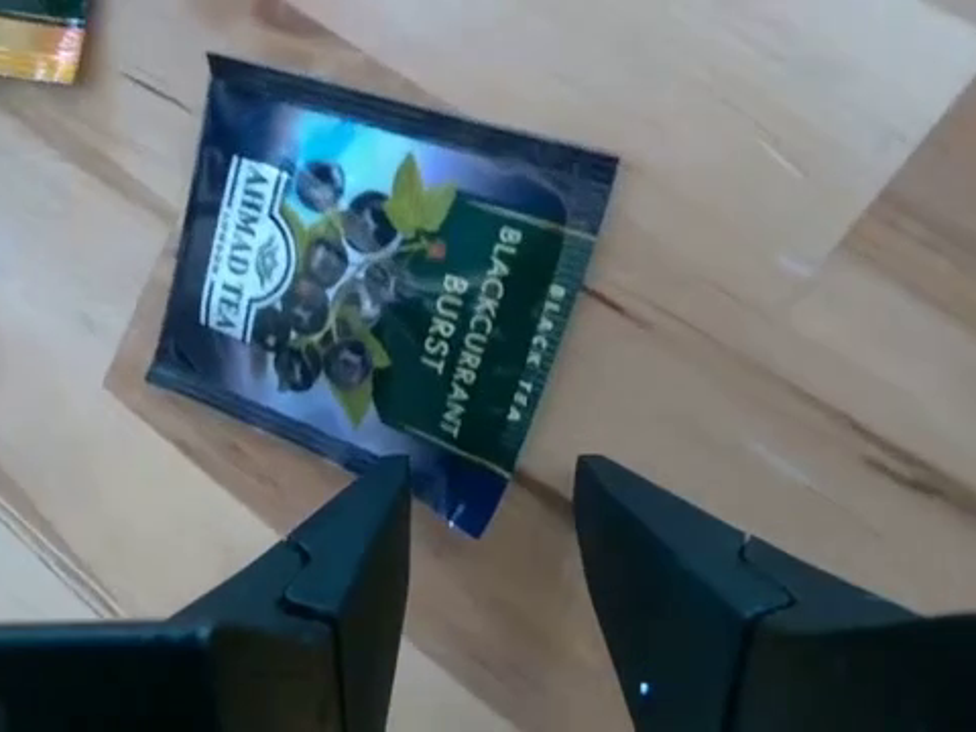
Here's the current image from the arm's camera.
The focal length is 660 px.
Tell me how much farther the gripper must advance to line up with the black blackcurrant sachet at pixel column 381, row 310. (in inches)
0.7 in
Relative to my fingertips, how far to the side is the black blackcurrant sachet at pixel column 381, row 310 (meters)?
left: 0.021 m
